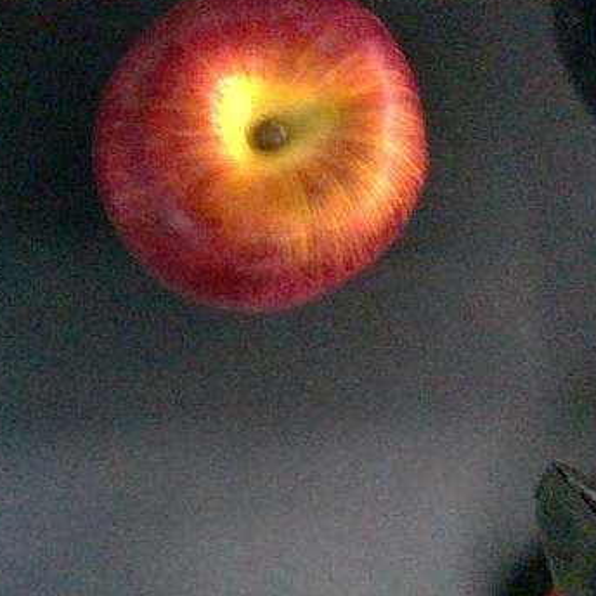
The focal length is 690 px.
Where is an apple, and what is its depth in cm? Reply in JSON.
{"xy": [259, 151], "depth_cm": 14.7}
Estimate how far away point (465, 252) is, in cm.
20.4
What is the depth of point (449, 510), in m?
0.203
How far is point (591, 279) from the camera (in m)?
0.202
